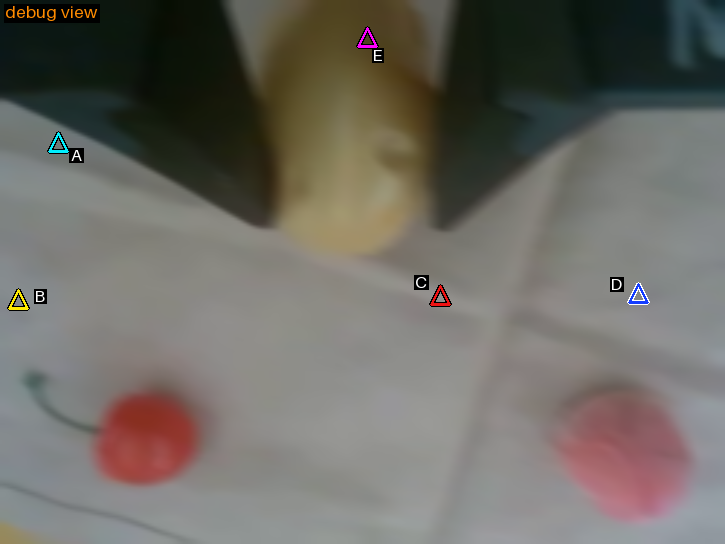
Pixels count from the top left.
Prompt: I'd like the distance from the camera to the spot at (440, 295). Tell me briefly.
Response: About 5.2 inches from the camera.

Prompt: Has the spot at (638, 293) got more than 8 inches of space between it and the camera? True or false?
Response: false

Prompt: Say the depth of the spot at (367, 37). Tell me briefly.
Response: Roughly 3.5 inches.

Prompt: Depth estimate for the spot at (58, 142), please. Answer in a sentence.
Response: I'd estimate 5.4 inches.

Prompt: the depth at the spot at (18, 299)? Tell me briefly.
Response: Depth: 6.0 inches.

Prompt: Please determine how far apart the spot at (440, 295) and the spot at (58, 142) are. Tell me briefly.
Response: Close to 4.3 inches.

